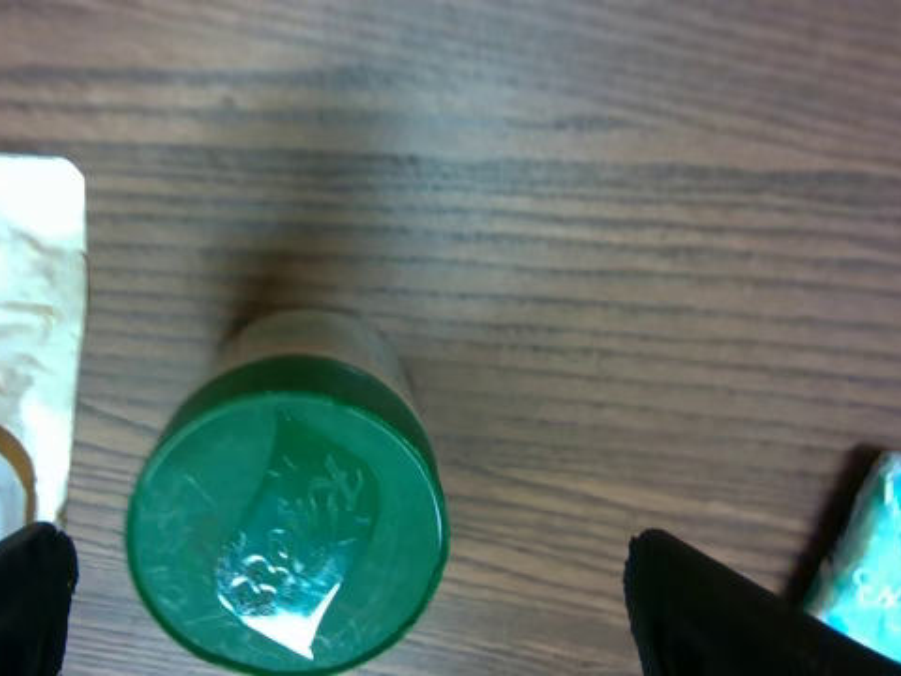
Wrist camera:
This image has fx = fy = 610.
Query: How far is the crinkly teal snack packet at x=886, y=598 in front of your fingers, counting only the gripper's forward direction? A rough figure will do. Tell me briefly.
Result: Something like 73 millimetres.
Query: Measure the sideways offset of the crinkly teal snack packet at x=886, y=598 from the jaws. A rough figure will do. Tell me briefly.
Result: Approximately 170 millimetres right.
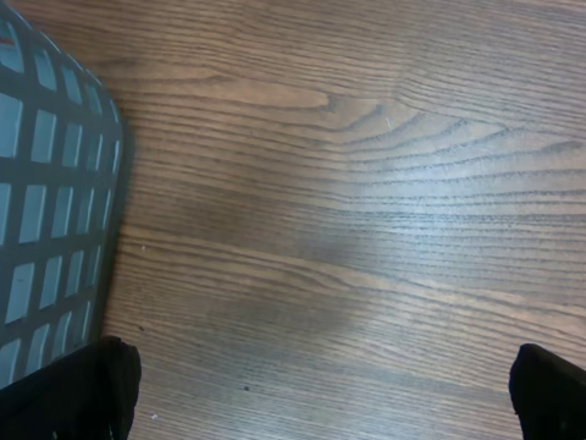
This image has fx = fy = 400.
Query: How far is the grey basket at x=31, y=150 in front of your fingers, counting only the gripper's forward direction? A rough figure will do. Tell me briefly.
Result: Something like 93 millimetres.
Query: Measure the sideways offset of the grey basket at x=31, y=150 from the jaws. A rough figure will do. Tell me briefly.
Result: Approximately 123 millimetres left.
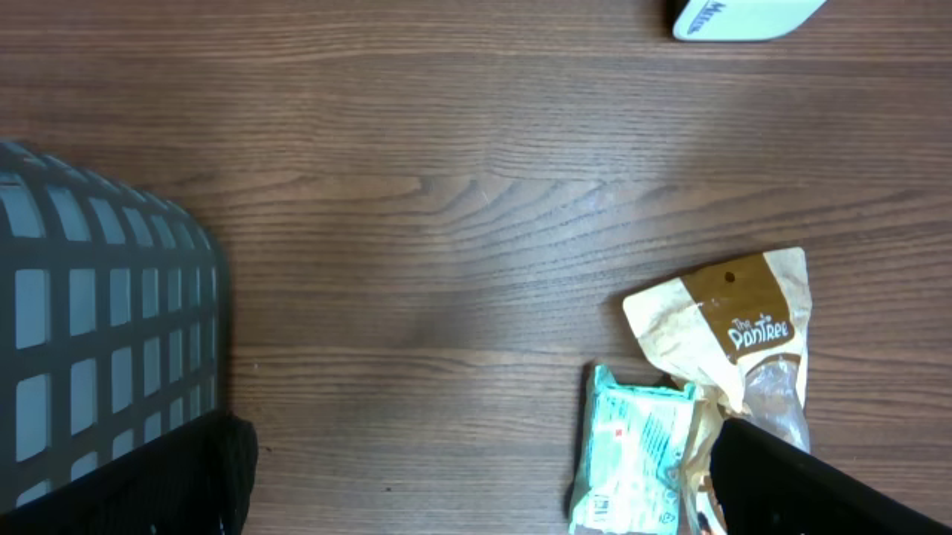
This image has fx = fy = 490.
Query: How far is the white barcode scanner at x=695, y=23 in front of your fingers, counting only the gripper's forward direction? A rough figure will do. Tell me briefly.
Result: Something like 288 millimetres.
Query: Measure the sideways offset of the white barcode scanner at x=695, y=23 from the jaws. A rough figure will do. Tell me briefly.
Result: Approximately 144 millimetres right.
